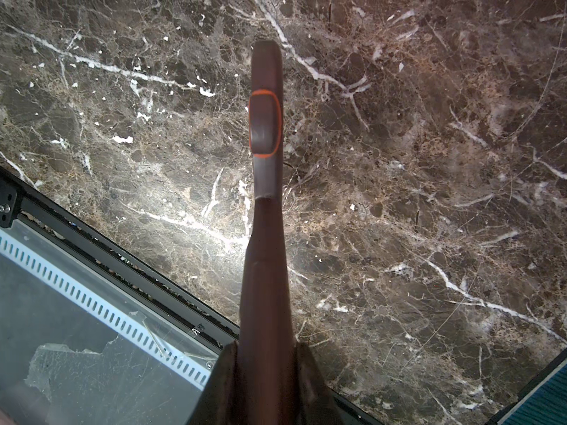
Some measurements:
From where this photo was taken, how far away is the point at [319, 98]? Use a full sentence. The point at [319, 98] lies at roughly 29.9 centimeters from the camera.
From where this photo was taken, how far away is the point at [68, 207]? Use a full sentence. The point at [68, 207] lies at roughly 33.8 centimeters from the camera.
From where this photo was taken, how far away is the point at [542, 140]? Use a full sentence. The point at [542, 140] lies at roughly 29.4 centimeters from the camera.
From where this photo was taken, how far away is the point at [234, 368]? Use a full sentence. The point at [234, 368] lies at roughly 7.2 centimeters from the camera.
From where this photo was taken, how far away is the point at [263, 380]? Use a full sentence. The point at [263, 380] lies at roughly 6.9 centimeters from the camera.
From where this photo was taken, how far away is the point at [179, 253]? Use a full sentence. The point at [179, 253] lies at roughly 33.9 centimeters from the camera.
